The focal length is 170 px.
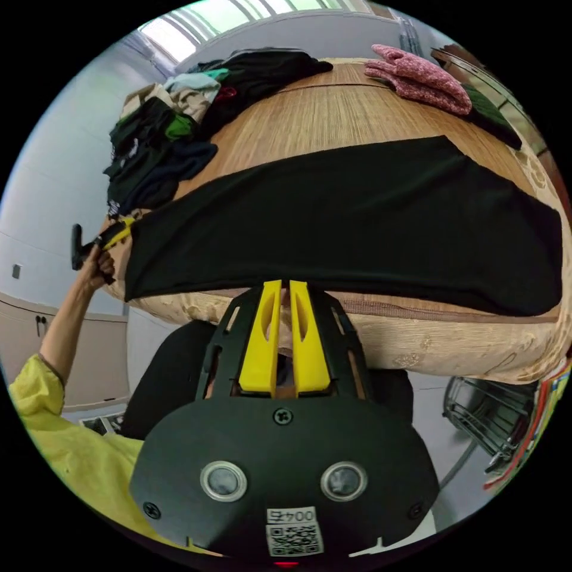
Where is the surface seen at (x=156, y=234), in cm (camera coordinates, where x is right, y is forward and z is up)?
(-31.5, 32.6, 13.8)

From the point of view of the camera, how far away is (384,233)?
177 mm

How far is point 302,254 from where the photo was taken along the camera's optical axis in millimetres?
202

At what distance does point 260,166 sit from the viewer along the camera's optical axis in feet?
0.848

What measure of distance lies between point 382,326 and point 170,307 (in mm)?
363

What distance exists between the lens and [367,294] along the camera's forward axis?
0.583 feet

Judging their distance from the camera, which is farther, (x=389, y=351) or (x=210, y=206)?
(x=210, y=206)

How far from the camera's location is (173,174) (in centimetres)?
34.5

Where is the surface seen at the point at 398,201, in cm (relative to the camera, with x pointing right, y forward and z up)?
(15.5, 17.6, 12.1)

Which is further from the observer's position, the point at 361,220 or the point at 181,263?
the point at 181,263

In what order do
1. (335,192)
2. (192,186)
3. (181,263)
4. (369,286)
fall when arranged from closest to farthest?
(369,286), (335,192), (181,263), (192,186)

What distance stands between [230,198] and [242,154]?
0.159 m

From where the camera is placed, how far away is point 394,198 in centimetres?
17.9

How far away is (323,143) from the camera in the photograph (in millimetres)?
244

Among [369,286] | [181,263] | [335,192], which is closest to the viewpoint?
[369,286]

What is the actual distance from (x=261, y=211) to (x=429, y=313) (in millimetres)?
263

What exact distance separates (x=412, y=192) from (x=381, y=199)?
0.054 metres

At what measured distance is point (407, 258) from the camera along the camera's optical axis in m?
0.164

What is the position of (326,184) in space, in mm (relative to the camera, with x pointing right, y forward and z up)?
(62, 212, 156)

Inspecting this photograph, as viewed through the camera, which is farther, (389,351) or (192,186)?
(192,186)

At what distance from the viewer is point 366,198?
0.625ft

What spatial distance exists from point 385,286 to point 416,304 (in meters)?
0.048

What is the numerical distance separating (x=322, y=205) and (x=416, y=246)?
0.436 feet
